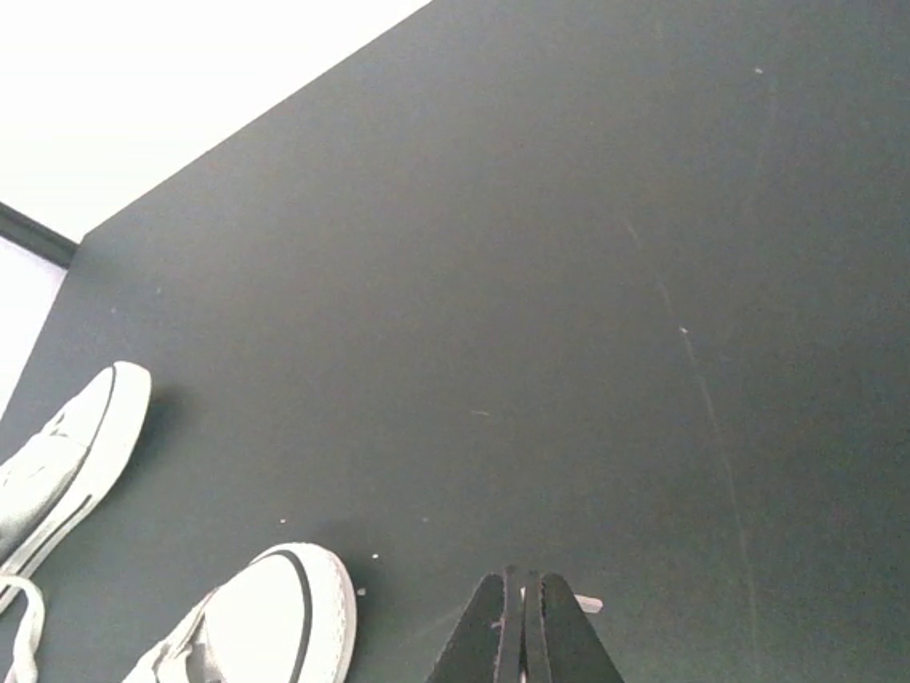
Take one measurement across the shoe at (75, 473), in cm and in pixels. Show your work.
True span ~ 6.7 cm
Edge pixels: (35, 435), (101, 498)
Span in the image = sqrt((101 - 35)**2 + (498 - 435)**2) = 91 px
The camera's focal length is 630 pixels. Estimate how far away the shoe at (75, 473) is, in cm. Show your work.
Distance = focal length * true span / span in the image = 630 * 6.7 / 91 = 46.4 cm
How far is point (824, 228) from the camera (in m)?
0.24
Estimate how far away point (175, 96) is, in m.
0.63
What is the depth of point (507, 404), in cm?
29.2
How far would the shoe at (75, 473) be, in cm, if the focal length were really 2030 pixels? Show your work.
Distance = focal length * true span / span in the image = 2030 * 6.7 / 91 = 149.5 cm
